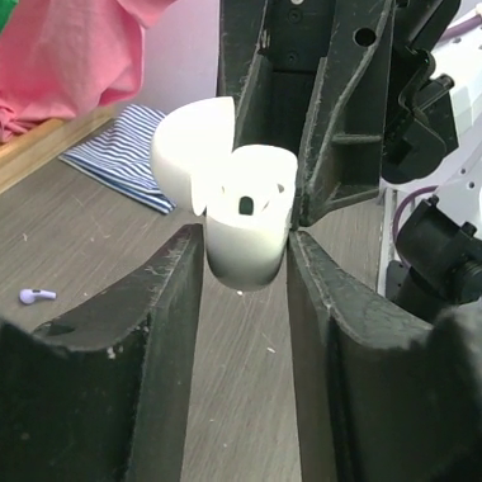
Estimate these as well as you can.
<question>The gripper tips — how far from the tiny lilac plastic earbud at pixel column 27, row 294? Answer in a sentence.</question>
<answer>The distance separating the tiny lilac plastic earbud at pixel column 27, row 294 from the fingertips is 15.6 in.</answer>
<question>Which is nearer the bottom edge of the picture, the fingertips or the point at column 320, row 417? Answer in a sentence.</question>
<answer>The point at column 320, row 417 is nearer the bottom of the picture than the fingertips.</answer>
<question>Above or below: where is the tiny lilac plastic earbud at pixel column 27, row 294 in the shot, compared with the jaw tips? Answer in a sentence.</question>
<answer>In the shot, the tiny lilac plastic earbud at pixel column 27, row 294 is below the jaw tips.</answer>
